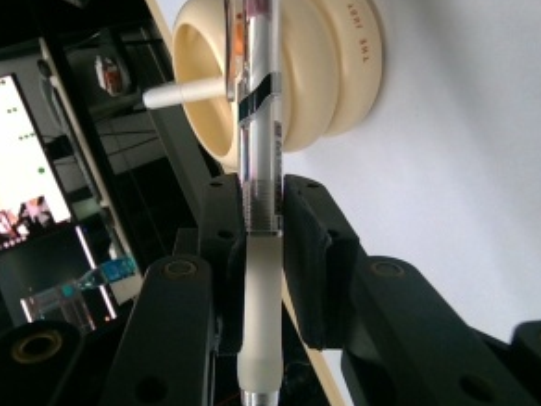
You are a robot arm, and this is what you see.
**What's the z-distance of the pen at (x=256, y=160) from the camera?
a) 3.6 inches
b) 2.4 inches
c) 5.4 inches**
a

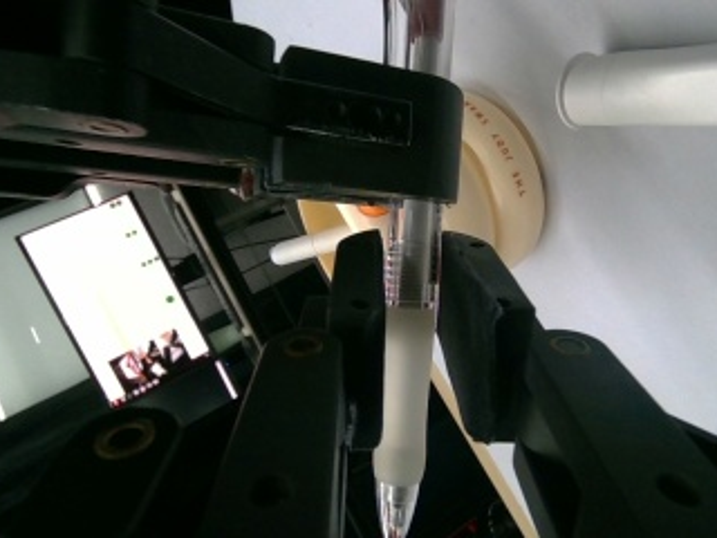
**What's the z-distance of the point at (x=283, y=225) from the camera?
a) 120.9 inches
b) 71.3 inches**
b

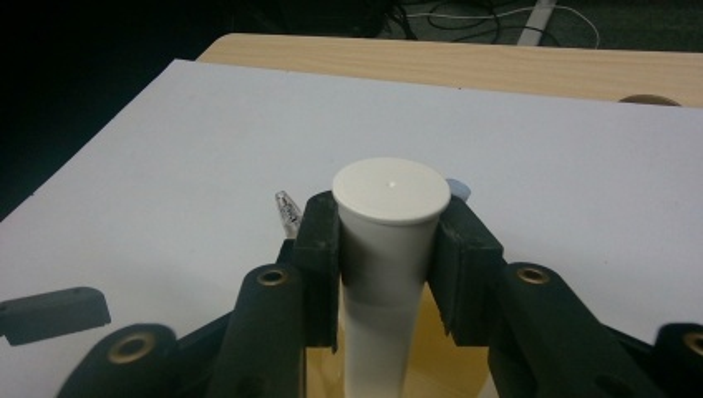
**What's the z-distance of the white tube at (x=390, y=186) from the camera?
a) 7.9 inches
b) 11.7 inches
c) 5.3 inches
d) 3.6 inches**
d

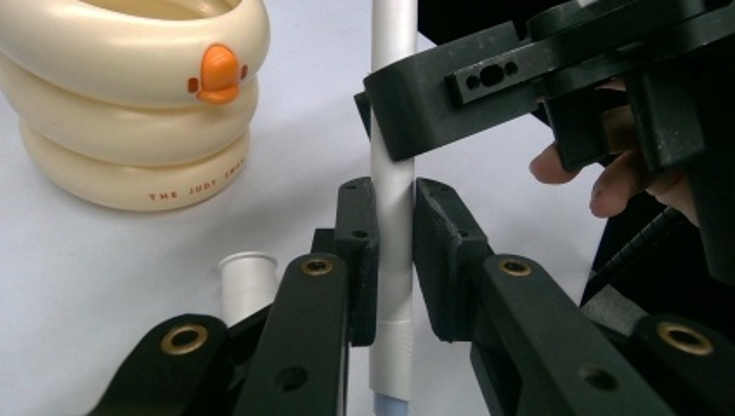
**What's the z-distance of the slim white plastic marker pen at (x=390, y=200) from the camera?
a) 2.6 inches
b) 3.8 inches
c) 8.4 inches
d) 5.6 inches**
b

